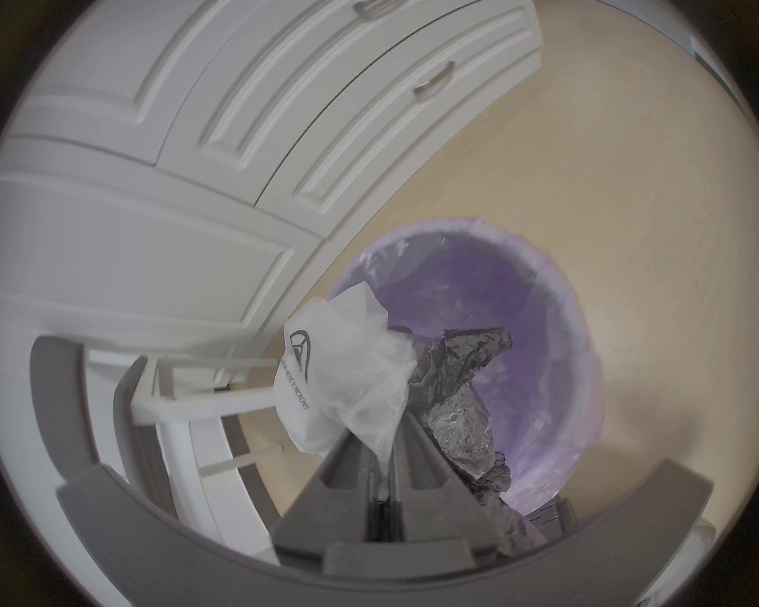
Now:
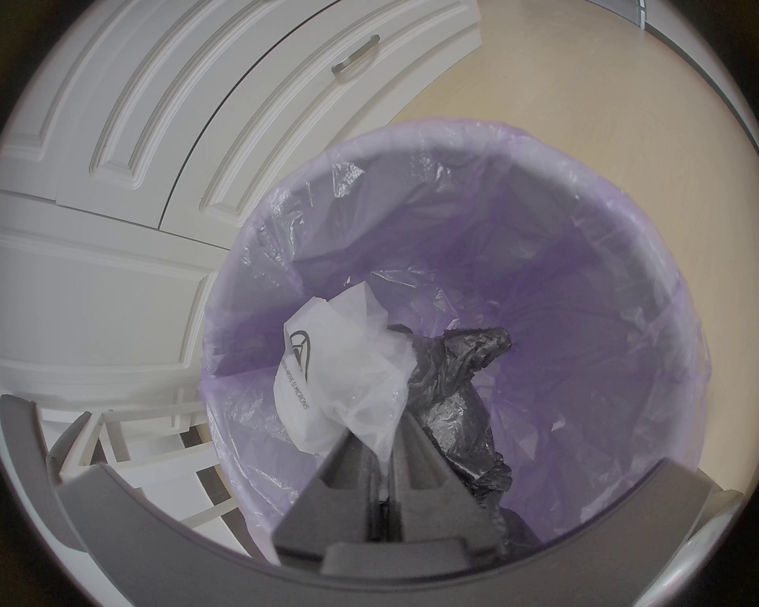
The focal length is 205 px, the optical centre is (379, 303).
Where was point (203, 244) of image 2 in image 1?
[289, 223]
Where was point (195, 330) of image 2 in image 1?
[262, 295]
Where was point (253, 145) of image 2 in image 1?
[343, 149]
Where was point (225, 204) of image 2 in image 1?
[313, 194]
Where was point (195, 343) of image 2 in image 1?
[259, 306]
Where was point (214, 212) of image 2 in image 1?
[303, 198]
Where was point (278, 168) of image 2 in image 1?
[360, 170]
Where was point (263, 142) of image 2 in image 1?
[352, 147]
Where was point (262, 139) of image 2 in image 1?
[351, 144]
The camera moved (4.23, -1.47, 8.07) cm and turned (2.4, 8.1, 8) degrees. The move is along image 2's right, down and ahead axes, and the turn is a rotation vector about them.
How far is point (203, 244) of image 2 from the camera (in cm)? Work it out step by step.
In image 1: (289, 223)
Lens distortion: too large to triangulate
Depth by eye ≈ 27.0 cm
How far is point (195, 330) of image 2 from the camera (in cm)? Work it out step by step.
In image 1: (262, 295)
Lens distortion: too large to triangulate
Depth by eye ≈ 35.8 cm
